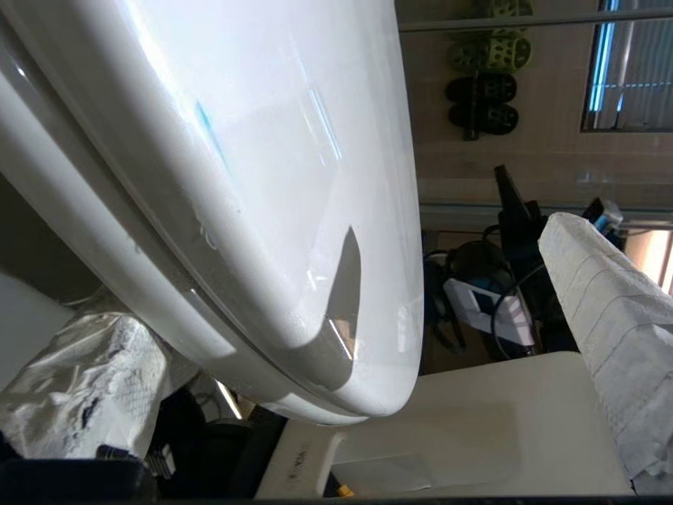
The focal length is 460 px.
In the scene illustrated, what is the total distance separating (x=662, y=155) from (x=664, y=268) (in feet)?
1.132

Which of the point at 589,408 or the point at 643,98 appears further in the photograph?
the point at 643,98

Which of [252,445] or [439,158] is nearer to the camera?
[252,445]

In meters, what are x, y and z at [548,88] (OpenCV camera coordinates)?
(0.665, -0.514, 1.441)

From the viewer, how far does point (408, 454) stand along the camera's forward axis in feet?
1.126

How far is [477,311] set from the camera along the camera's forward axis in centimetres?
56.2

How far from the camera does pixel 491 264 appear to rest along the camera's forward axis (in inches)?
21.77

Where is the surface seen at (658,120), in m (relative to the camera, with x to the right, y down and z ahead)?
(0.977, -0.398, 1.393)

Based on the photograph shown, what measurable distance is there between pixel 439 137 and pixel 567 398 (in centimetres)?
139.0

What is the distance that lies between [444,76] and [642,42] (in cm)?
56.9

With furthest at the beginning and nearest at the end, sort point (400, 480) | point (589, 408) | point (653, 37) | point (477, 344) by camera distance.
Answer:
point (653, 37) > point (477, 344) > point (400, 480) > point (589, 408)

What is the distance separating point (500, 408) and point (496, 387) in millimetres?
16

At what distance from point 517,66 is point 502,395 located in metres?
1.381

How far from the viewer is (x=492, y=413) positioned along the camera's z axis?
0.299 meters

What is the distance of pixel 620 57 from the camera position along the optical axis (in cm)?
138.7

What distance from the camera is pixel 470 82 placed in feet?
4.876

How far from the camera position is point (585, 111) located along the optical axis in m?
1.434

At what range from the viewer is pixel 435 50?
4.930 feet

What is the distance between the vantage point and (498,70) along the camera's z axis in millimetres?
1448

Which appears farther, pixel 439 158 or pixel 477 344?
pixel 439 158

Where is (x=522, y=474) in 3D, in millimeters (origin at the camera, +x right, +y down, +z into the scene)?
(108, 129, 262)

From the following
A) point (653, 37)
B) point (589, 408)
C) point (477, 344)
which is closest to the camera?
point (589, 408)

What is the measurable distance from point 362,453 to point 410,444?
40 mm
